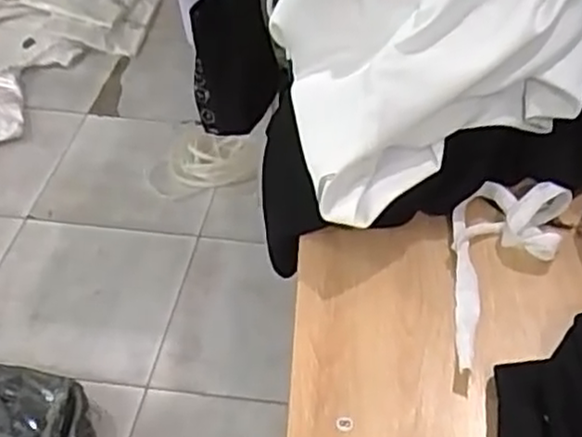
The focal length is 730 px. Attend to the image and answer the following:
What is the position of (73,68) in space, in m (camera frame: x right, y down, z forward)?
(-0.582, -0.402, 2.050)

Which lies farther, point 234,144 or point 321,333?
point 234,144

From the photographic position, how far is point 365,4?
65.7 cm

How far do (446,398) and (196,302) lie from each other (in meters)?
1.080

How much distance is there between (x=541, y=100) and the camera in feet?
2.004

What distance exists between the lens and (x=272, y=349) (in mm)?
1396

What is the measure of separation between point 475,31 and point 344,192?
0.582 ft

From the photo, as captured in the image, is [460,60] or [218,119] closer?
[460,60]

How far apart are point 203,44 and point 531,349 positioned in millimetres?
894

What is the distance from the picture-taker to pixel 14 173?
1.694m

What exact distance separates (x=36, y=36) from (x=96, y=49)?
155 millimetres

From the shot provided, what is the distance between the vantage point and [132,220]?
169.4 centimetres

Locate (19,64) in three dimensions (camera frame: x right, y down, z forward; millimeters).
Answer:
(-714, -404, 2024)

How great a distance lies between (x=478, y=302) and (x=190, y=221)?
1163 mm

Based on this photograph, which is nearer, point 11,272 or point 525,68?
point 525,68

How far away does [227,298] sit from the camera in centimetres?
153.4

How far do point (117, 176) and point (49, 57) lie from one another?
48.6 cm

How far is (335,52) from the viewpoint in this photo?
686 mm

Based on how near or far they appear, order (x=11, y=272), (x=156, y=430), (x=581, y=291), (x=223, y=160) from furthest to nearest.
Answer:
(x=223, y=160) → (x=11, y=272) → (x=156, y=430) → (x=581, y=291)

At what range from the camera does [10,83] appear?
196.5 centimetres

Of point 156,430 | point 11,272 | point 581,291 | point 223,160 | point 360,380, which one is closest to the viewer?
point 360,380

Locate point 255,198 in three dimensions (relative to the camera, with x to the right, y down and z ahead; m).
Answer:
(-0.080, -0.046, 1.701)

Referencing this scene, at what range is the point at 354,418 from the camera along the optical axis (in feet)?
1.624
